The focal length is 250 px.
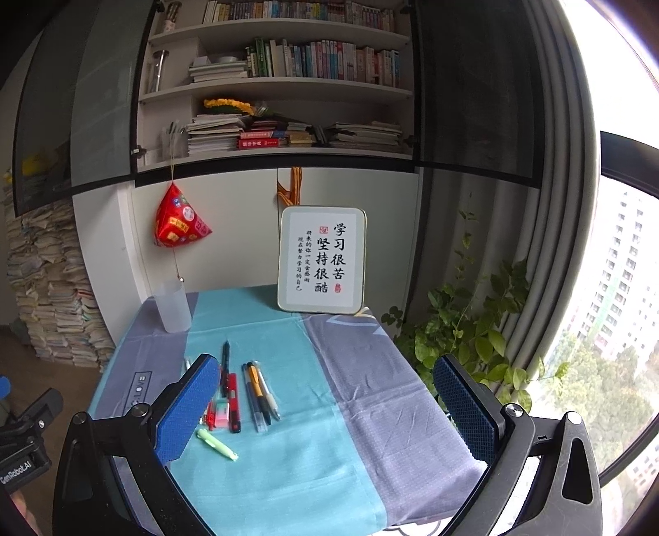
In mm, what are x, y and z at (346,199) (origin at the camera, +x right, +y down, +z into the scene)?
(65, -283, 843)

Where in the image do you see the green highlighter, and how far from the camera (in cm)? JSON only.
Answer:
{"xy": [217, 444], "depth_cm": 25.8}

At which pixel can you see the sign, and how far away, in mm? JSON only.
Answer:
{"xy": [321, 259], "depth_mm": 563}

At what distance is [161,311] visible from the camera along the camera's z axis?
0.449 meters

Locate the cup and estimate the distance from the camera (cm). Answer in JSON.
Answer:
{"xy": [172, 305], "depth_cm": 44.9}

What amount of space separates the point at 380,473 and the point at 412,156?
37.74 inches

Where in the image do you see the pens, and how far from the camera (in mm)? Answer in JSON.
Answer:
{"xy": [253, 398], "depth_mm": 345}

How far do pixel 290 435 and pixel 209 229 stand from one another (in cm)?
68.9

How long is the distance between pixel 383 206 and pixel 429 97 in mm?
484

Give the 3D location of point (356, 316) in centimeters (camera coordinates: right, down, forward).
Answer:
(6.6, 7.7, 55.9)

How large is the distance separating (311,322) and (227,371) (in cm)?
21.0

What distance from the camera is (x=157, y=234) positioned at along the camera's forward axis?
57.6 centimetres

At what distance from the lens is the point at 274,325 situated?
0.521 metres

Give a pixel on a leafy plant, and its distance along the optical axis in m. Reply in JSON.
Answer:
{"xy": [466, 342], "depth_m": 0.619}

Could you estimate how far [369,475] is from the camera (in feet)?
0.790

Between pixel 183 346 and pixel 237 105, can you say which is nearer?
pixel 183 346

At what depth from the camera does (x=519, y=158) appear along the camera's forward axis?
0.446m

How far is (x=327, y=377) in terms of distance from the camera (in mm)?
397

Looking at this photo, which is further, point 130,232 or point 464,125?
point 130,232

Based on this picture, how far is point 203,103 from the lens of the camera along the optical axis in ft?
2.244

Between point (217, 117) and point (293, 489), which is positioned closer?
point (293, 489)

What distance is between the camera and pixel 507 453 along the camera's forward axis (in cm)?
4.4
